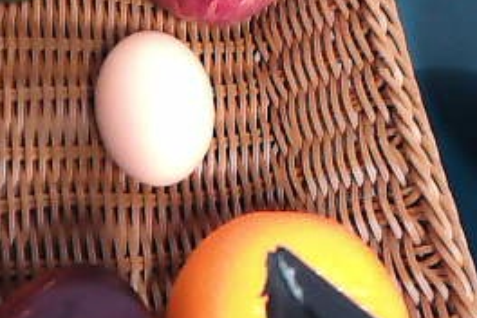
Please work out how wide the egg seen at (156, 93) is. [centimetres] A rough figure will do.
Approximately 4cm
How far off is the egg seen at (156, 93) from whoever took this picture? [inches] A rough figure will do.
Approximately 12in
